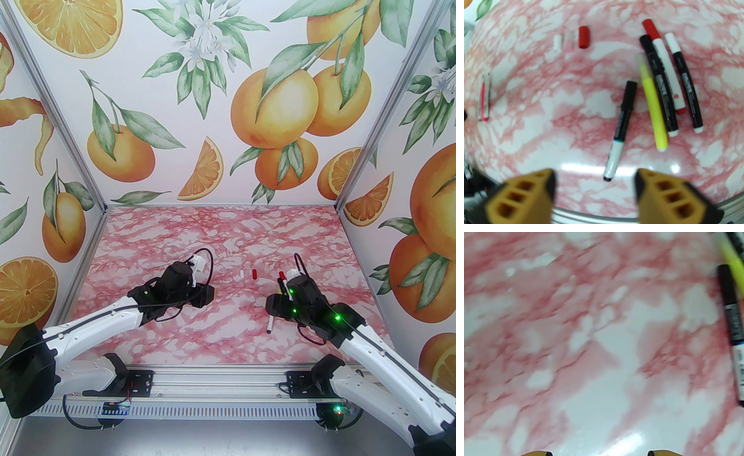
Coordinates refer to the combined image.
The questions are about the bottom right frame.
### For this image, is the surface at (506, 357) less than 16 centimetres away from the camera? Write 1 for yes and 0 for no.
0

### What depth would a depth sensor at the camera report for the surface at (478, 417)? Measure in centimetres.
roughly 18.9 centimetres

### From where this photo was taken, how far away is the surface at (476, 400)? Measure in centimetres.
roughly 19.0 centimetres

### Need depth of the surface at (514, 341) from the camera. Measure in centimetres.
roughly 20.7 centimetres

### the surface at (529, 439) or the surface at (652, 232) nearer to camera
the surface at (529, 439)

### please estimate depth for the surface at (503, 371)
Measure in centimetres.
roughly 20.1 centimetres

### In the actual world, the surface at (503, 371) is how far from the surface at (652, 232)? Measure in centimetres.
roughly 17.6 centimetres

